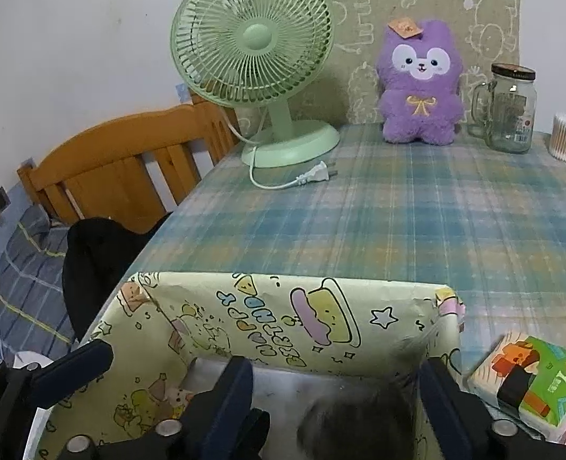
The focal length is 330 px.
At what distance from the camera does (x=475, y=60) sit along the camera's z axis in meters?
0.454

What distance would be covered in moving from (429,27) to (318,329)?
521 mm

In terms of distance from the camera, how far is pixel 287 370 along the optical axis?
207mm

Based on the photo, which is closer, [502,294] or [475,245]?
[502,294]

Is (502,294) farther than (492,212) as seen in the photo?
No

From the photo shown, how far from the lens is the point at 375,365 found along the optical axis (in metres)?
0.173

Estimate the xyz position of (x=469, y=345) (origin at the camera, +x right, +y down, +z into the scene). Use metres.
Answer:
(0.137, 0.083, 0.202)

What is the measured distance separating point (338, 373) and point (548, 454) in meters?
0.151

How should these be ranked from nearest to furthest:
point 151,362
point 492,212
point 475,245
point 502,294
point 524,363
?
point 524,363
point 151,362
point 502,294
point 475,245
point 492,212

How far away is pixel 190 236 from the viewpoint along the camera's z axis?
41.3 centimetres

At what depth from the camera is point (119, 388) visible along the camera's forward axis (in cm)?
17.0

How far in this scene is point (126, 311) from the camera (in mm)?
189

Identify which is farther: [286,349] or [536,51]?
[536,51]

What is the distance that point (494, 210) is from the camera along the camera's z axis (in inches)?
12.53

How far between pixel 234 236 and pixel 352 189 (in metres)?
0.159

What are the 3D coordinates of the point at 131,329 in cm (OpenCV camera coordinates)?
(-10.1, 6.0, 19.1)

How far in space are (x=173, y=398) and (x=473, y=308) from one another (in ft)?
0.794

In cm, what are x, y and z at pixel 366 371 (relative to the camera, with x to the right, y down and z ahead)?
(4.9, 8.5, 18.0)

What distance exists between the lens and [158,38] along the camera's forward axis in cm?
59.4

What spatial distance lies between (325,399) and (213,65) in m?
0.399

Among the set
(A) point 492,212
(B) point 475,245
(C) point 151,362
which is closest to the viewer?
(C) point 151,362

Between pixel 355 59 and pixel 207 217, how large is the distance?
38.4 cm

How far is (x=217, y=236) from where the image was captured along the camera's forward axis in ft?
1.307
